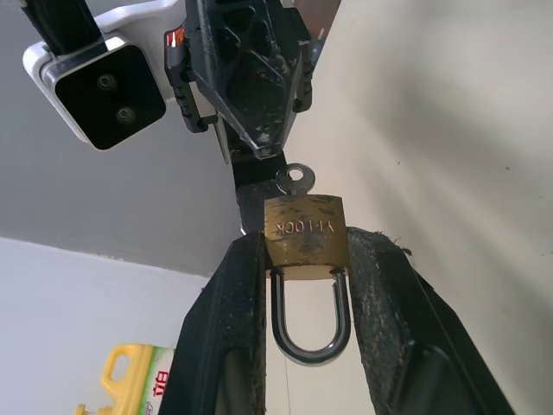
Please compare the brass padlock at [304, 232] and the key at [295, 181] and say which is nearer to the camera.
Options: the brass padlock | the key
the brass padlock
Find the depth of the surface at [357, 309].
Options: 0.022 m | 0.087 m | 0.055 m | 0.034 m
0.087 m
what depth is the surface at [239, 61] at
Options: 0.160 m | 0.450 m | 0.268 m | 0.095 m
0.095 m
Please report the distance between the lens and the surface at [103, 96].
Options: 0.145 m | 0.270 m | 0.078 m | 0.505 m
0.145 m
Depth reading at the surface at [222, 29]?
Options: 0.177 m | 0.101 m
0.101 m
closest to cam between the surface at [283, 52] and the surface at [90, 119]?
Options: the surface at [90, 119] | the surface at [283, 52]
the surface at [283, 52]
